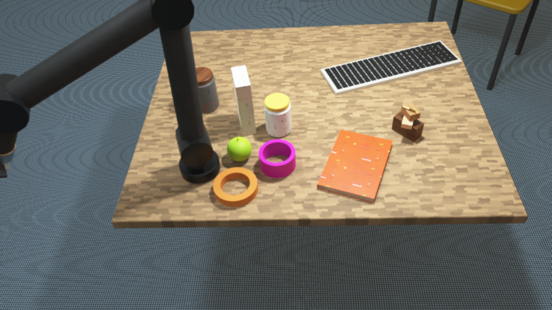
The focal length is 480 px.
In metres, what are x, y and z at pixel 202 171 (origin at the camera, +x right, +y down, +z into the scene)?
(-0.190, 0.044, 1.232)

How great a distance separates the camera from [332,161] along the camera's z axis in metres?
1.26

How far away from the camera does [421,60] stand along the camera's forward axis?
1.54m

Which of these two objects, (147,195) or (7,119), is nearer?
(7,119)

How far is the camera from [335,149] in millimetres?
1285

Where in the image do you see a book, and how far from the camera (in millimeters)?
[355,165], 1240 millimeters

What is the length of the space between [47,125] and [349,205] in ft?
6.28

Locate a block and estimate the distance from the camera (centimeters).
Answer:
(409, 113), 126.7 centimeters

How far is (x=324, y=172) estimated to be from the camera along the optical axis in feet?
4.04

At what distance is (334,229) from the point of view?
1917 millimetres

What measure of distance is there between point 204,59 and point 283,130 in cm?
49.0

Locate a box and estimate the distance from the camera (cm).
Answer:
[244, 99], 127.6 cm

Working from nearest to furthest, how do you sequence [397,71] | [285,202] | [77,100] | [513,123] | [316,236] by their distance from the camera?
[285,202] → [397,71] → [316,236] → [513,123] → [77,100]

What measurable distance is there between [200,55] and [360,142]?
0.69 m

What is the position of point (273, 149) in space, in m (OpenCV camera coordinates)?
(-0.007, -0.014, 1.291)

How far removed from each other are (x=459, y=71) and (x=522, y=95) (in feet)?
3.68

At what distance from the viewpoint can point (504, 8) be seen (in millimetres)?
2151

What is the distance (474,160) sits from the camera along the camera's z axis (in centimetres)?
124.8

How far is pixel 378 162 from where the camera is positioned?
4.082ft

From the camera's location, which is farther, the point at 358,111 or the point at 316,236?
the point at 316,236
